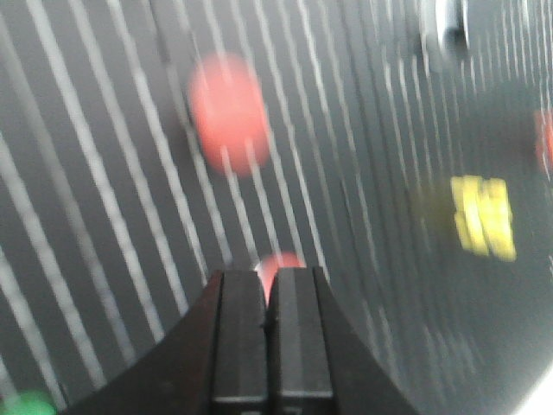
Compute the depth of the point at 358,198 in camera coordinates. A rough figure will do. 298 mm.
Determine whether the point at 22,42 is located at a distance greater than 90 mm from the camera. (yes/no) Yes.
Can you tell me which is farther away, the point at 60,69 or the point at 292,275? The point at 60,69.
